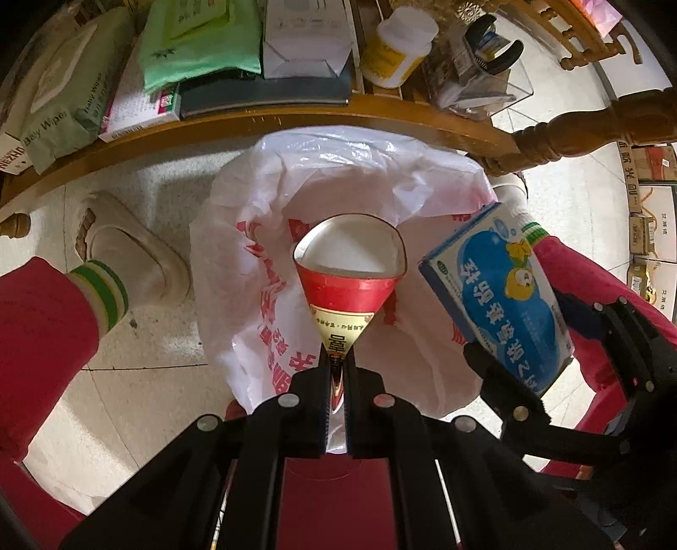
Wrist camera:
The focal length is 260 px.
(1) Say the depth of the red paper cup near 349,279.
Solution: 9.7 centimeters.
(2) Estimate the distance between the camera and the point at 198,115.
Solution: It's roughly 16.3 centimeters from the lens.
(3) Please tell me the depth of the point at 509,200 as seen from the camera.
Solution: Somewhere near 34.7 centimeters.
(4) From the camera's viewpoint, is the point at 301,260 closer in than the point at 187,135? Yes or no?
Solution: yes
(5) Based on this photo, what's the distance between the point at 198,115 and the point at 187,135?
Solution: Roughly 3.2 centimeters.
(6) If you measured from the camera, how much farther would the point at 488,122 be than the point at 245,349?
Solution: It's 7.4 centimeters deeper.
